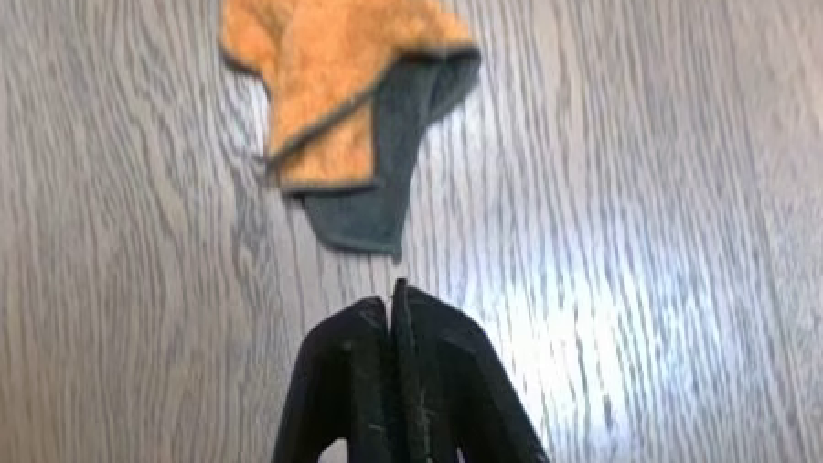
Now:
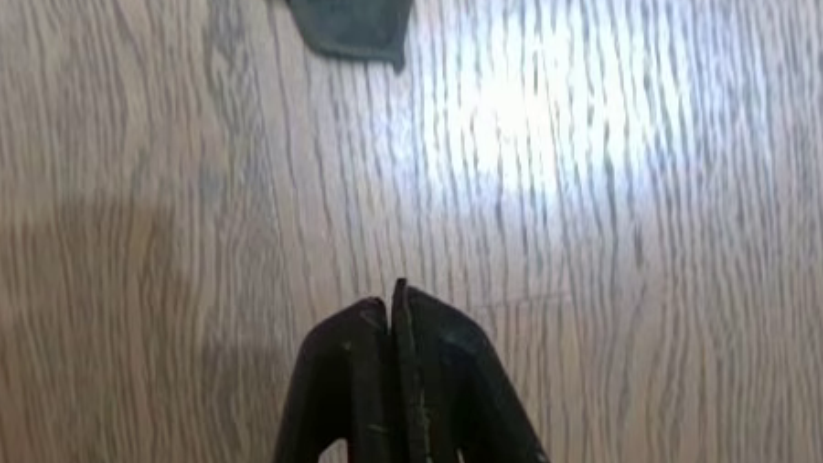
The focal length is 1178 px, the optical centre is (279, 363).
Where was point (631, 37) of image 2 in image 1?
[593, 235]
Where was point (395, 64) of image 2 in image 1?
[394, 256]
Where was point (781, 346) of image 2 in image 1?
out of view
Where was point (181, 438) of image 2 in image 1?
out of view
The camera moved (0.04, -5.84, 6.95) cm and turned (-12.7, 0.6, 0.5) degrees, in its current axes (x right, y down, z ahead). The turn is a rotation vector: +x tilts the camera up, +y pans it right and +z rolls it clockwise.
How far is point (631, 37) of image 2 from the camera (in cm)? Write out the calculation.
Same point in image 1: (593, 235)
Lens distortion: small
Without the rotation = (593, 235) rotated by (12.7, -0.6, -0.5) degrees = (593, -42)
Shift in y = -42 - 37 = -79 px
Pixels from centre = -42 - 363 = -405 px
Depth = (focal length × move down - pixels from centre × move ahead) / shift = (1178 × (-5.84) - (-405) × 6.95) / (-79) = (-6879.52 - (-2814.75)) / (-79) = -4064.77 / (-79) = 51.5 cm
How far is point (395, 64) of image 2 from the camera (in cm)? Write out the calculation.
Same point in image 1: (394, 256)
Lens distortion: small
Without the rotation = (394, 256) rotated by (12.7, -0.6, -0.5) degrees = (384, -18)
Shift in y = -18 - 64 = -82 px
Pixels from centre = -18 - 363 = -381 px
Depth = (focal length × move down - pixels from centre × move ahead) / shift = (1178 × (-5.84) - (-381) × 6.95) / (-82) = (-6879.52 - (-2647.95)) / (-82) = -4231.57 / (-82) = 51.6 cm
